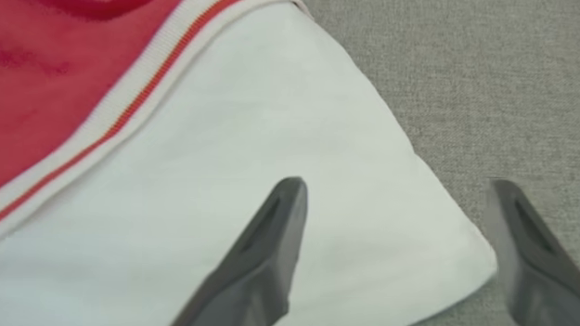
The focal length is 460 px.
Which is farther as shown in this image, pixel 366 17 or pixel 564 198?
pixel 366 17

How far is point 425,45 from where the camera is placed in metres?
0.175

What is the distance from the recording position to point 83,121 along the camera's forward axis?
156 millimetres

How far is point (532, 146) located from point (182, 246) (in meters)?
0.113

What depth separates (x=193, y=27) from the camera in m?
0.158

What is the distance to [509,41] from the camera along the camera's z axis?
0.175 metres

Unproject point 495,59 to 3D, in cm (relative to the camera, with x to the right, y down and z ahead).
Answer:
(7.9, -4.1, 16.8)

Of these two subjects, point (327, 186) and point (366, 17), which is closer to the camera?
point (327, 186)

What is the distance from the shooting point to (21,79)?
0.169 meters

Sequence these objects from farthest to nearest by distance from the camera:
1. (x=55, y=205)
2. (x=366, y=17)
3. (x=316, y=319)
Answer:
(x=366, y=17), (x=55, y=205), (x=316, y=319)

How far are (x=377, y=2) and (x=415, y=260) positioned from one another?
0.122 m

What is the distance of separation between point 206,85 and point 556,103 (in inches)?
4.81

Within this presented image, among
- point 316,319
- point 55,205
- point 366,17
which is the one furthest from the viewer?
point 366,17

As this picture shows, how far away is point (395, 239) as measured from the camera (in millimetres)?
127

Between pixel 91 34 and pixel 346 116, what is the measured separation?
3.78 inches

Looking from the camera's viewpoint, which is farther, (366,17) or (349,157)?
(366,17)

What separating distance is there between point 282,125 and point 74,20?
0.090 metres

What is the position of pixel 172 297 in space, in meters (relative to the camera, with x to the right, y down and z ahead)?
(-0.029, 0.034, 0.125)

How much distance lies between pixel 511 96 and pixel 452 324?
0.088 m

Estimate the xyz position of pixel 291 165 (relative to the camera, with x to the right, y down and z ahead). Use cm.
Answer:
(0.1, 0.1, 14.2)

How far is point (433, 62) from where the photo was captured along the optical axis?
16.9 cm

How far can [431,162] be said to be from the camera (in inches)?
5.57

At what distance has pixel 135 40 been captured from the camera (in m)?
0.165
